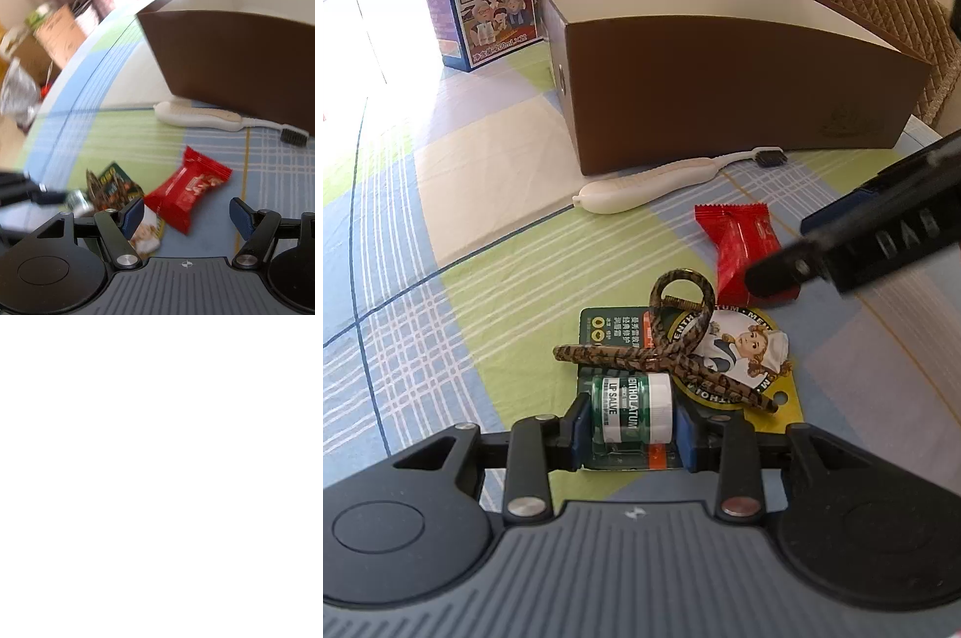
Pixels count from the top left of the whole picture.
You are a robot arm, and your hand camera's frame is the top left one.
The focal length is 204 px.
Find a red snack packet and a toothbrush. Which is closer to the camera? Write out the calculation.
Red snack packet: at (189, 195), depth ≈ 16.5 cm
Toothbrush: at (214, 117), depth ≈ 21.2 cm
Compare the depths: 16.5 < 21.2
Closer: red snack packet
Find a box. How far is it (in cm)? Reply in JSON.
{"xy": [268, 73], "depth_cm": 14.7}
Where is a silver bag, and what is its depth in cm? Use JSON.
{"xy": [17, 91], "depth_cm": 76.0}
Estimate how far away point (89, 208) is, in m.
0.182
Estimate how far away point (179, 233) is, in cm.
17.6
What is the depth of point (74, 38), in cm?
99.4
